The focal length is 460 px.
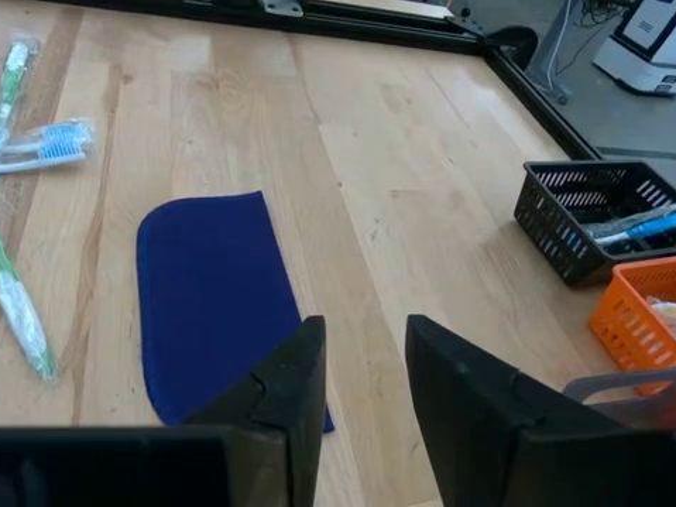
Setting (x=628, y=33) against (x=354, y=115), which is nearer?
(x=354, y=115)

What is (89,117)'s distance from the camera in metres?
0.39

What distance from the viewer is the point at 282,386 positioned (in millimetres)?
69

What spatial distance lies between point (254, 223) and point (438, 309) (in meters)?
0.15

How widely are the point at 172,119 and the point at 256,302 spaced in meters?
0.21

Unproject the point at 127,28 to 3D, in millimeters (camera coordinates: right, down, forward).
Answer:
(-237, -253, 503)

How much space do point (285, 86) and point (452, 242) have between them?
0.25m

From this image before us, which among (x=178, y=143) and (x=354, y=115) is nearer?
(x=178, y=143)

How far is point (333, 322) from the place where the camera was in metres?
0.31

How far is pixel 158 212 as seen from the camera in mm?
331

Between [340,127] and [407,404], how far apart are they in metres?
0.29

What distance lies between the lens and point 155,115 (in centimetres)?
41.0

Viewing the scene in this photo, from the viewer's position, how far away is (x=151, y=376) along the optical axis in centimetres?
25.0

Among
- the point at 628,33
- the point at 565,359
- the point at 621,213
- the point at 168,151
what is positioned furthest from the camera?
the point at 628,33

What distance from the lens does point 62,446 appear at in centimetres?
3.4

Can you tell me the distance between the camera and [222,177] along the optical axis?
377 millimetres

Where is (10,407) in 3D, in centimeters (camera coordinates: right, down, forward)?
(-16.6, 7.8, 22.3)

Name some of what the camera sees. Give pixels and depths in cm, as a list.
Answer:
- mat (212,304): 29.1 cm
